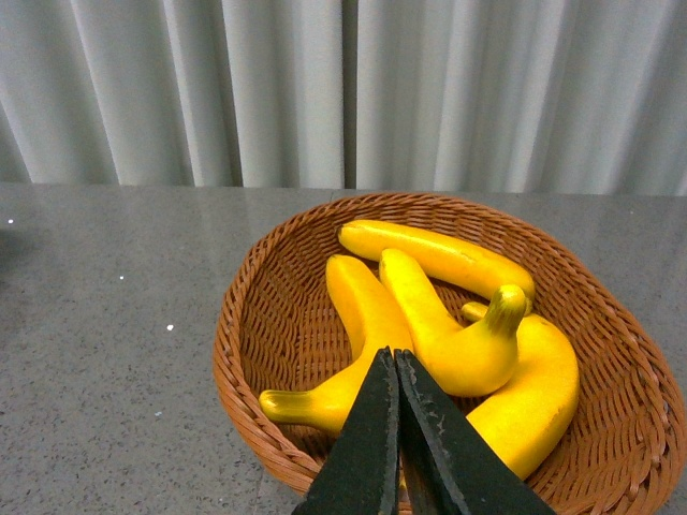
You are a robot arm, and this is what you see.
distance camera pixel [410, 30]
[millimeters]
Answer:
Close to 558 mm.
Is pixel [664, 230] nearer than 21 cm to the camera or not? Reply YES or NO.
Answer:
NO
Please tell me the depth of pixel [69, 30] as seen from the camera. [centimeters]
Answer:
Around 58 cm.
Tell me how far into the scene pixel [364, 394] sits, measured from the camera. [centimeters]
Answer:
It's 8 cm away.
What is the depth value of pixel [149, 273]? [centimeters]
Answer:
It's about 43 cm away.
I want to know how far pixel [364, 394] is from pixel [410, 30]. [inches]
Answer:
It's about 23 in.
